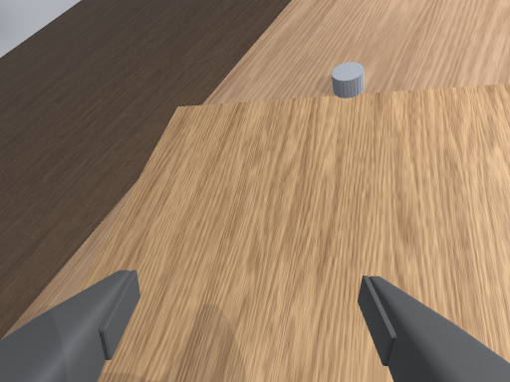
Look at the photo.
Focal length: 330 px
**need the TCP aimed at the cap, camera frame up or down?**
The answer is up.

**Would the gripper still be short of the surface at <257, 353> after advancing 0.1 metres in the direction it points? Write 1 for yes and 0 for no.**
0

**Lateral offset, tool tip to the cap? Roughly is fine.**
0.09 metres to the right, roughly.

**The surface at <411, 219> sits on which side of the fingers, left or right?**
Easy: right.

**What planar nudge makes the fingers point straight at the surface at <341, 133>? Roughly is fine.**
0.08 metres to the right and 0.01 metres up.

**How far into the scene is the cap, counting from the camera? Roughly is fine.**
Roughly 0.31 metres.

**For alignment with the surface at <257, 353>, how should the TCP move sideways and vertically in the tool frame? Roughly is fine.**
Go 0.00 metres to the right and 0.10 metres down.

